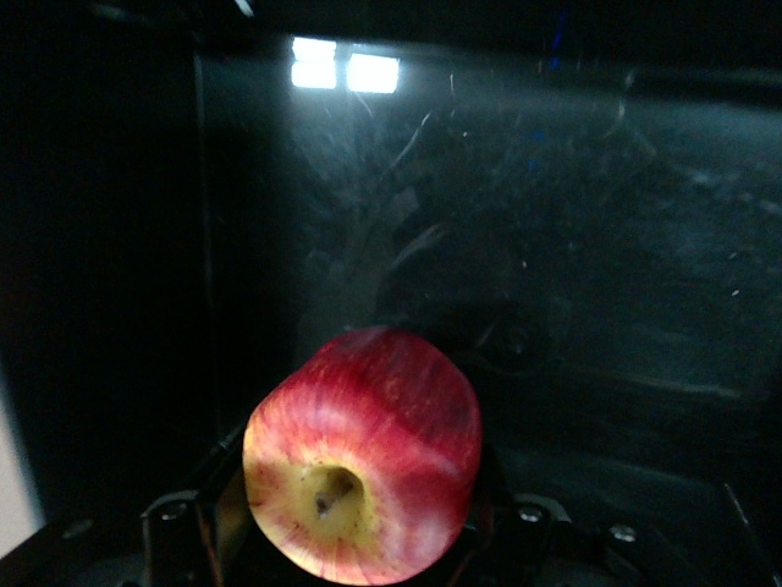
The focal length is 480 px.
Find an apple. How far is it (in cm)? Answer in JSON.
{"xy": [362, 453], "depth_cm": 11.4}
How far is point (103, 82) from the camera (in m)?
0.158
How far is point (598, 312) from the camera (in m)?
0.185
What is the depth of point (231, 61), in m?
0.190
